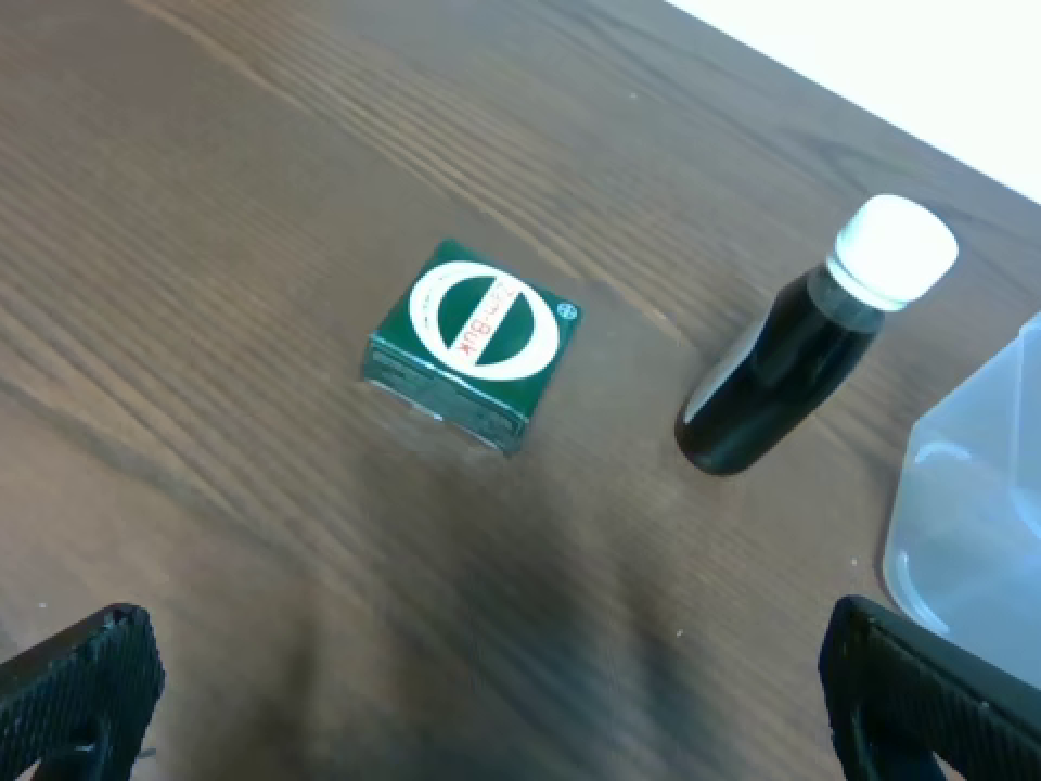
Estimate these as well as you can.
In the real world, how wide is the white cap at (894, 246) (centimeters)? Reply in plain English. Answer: The physical width of the white cap at (894, 246) comes out to 3.0 cm.
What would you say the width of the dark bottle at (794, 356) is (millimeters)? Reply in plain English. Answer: Edge to edge, the dark bottle at (794, 356) spans 33 mm.
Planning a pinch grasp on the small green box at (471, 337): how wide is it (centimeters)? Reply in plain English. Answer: The real-world width of the small green box at (471, 337) is close to 6.0 cm.
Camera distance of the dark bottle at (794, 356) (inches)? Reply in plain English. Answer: The dark bottle at (794, 356) appears at a camera distance of 9.1 in.
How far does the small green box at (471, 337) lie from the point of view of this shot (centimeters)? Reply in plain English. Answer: In camera coordinates, the small green box at (471, 337) has a depth of 25.1 cm.
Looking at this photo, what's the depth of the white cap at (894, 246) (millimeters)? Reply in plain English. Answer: Measured from the camera, the white cap at (894, 246) is 202 mm away.
